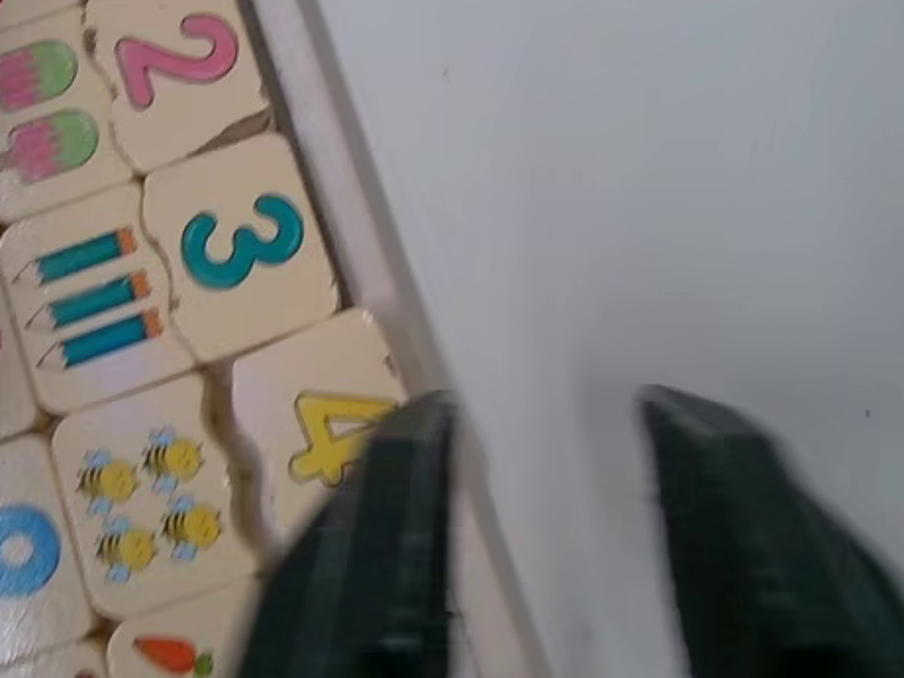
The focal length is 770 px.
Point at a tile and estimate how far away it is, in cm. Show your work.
Location: (226, 214)
Opposite edges: (206, 153), (268, 339)
Span in pixels = √((268 − 206)² + (339 − 153)²) = 196 px
Real span ≈ 3.7 cm
Distance from the camera = focal length × real span ÷ span in pixels = 770 × 3.7 ÷ 196 = 14.5 cm
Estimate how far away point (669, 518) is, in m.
0.096
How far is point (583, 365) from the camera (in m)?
0.140
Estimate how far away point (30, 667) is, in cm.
12.8
